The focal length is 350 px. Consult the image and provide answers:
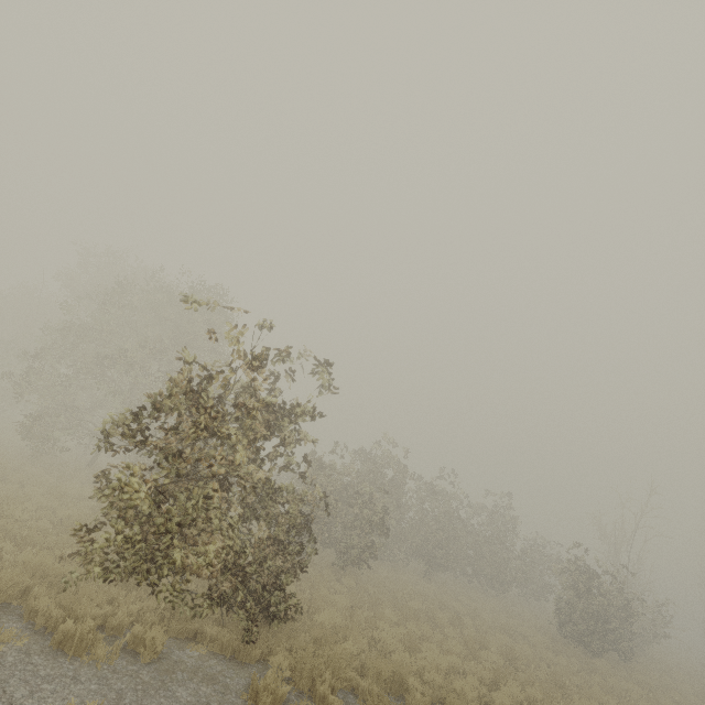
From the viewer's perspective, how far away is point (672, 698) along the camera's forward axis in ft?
46.9

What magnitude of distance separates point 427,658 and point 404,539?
1404 cm

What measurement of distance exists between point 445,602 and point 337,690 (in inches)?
535

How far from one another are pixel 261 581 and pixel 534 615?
23286 mm

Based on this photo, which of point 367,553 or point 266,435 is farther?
point 367,553

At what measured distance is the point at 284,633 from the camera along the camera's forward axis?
26.0 ft

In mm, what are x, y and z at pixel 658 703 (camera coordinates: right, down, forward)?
(11531, 13235, 13297)

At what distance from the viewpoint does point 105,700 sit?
4.95 metres

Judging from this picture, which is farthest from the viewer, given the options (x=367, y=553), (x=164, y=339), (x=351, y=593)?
(x=164, y=339)

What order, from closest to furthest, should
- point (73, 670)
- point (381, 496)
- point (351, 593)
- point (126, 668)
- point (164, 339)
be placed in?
point (73, 670), point (126, 668), point (351, 593), point (164, 339), point (381, 496)

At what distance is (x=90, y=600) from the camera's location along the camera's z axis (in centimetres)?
680

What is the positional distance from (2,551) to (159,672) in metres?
5.03

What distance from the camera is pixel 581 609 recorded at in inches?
693

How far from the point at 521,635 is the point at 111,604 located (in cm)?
1826

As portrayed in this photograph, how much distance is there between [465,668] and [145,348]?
17186 mm

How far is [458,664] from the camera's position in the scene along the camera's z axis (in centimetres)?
1067

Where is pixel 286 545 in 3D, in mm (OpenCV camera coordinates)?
(-1596, 4709, 8586)

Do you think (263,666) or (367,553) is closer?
(263,666)

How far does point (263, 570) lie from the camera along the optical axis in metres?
7.79

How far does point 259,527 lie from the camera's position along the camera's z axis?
7363mm

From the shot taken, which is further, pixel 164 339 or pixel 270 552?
pixel 164 339

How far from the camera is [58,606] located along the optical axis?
6527 mm
